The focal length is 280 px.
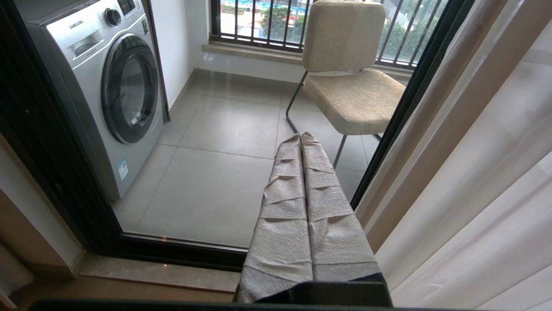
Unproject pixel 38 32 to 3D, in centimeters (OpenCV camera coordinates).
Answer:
(-66.4, -35.7, 75.4)

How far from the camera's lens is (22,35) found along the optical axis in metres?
0.58

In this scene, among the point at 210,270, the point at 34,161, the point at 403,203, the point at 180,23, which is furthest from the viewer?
the point at 180,23

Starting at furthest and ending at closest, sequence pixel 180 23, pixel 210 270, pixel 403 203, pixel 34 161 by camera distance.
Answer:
pixel 180 23 > pixel 210 270 > pixel 34 161 > pixel 403 203

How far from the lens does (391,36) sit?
1.92 metres

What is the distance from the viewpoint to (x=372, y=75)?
1736 mm

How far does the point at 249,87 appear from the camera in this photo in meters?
2.10

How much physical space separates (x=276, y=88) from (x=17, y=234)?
66.91 inches

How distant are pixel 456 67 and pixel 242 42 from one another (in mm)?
1911

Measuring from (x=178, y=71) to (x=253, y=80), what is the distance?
0.58 m

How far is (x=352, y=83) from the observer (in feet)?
5.41

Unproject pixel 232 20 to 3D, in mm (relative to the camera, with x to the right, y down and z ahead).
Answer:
(-329, -1001, 1957)

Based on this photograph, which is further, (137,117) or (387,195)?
(137,117)

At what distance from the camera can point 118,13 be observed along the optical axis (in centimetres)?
104.1

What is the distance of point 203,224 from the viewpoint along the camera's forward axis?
4.319ft

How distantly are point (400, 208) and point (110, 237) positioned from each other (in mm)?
1067

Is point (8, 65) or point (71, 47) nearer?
point (8, 65)

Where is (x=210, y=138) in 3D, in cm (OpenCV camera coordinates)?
(-42.1, -13.7, 170.4)

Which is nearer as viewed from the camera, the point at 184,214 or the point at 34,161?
the point at 34,161

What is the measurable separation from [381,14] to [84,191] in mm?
1665

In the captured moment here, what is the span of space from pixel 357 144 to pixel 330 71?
0.50m

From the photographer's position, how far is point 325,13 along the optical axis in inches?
57.46

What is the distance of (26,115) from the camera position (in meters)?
0.70
